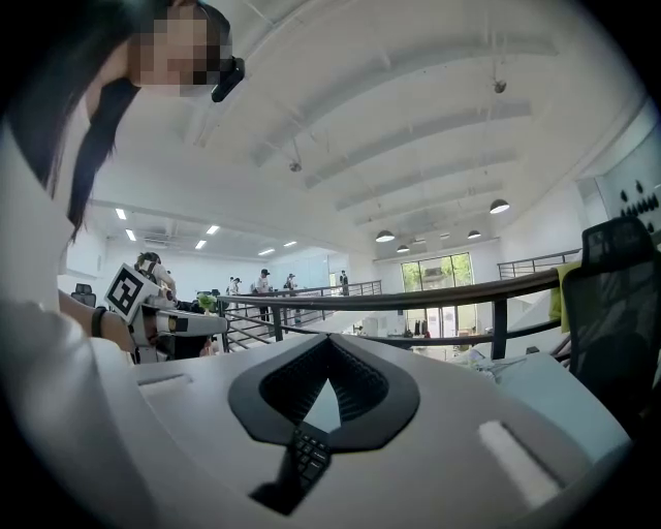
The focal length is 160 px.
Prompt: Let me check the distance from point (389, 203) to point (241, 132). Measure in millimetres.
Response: 3895mm

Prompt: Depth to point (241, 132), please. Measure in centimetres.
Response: 175.1cm

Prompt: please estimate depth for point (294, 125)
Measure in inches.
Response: 75.3in

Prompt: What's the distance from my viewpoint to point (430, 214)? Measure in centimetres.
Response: 445.7cm

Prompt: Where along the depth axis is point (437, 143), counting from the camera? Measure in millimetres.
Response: 2266mm

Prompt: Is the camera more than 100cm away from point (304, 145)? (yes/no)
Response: yes

